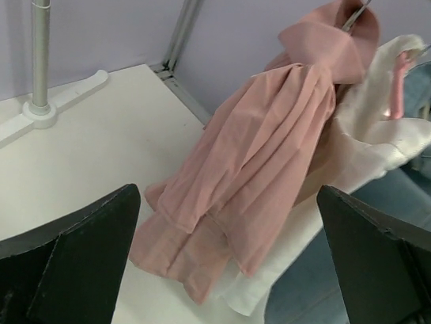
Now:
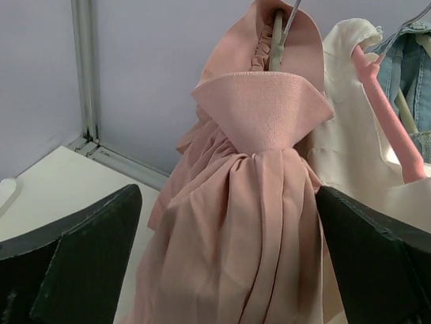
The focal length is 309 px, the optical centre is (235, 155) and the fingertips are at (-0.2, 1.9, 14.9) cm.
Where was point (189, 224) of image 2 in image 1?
[260, 85]
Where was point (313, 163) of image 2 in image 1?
[338, 108]
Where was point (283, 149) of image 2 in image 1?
[323, 69]
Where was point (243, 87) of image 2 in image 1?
[316, 31]
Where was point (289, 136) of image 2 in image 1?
[330, 64]
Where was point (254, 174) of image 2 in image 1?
[303, 72]
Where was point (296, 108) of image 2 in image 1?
[341, 52]
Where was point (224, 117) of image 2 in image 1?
[297, 46]
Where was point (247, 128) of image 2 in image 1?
[308, 52]
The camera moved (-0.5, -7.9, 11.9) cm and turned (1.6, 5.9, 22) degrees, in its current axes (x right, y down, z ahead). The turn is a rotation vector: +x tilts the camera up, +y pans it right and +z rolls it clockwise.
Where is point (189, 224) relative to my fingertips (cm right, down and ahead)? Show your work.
In image 1: (260, 85)
Lens distortion: small
Corrected for the turn = (260, 85) rotated by (-1.6, -5.9, -22) degrees = (203, 96)
Parallax in y = 96 - 224 = -128 px
Pixels from centre = 96 - 155 = -59 px
Depth = (focal length * move down - pixels from centre * move ahead) / parallax = (309 * (-7.9) - (-59) * 11.9) / (-128) = (-2441.1 - (-702.1)) / (-128) = -1739 / (-128) = 13.6 cm
Right of the camera = (x - centre x) * depth / focal length = (189 - 235) * 13.6 / 309 = -2.0 cm
Down from the camera = (y - centre y) * depth / focal length = (224 - 155) * 13.6 / 309 = 3.0 cm
Offset = (right, down, depth) - fingertips = (-2.0, 3.0, 13.6) - (-0.2, 1.9, 14.9) = (-1.8, 1.1, -1.3) cm
Between the fingers? yes
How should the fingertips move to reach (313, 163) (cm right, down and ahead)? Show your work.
In image 1: (338, 108)
Lens distortion: small
Corrected for the turn = (338, 108) rotated by (-1.6, -5.9, -22) degrees = (282, 90)
Parallax in y = 90 - 163 = -73 px
Pixels from centre = 90 - 155 = -65 px
Depth = (focal length * move down - pixels from centre * move ahead) / parallax = (309 * (-7.9) - (-65) * 11.9) / (-73) = (-2441.1 - (-773.5)) / (-73) = -1667.6 / (-73) = 22.8 cm
Right of the camera = (x - centre x) * depth / focal length = (313 - 235) * 22.8 / 309 = 5.8 cm
Down from the camera = (y - centre y) * depth / focal length = (163 - 155) * 22.8 / 309 = 0.6 cm
Offset = (right, down, depth) - fingertips = (5.8, 0.6, 22.8) - (-0.2, 1.9, 14.9) = (6.0, -1.3, 7.9) cm
Between the fingers? no
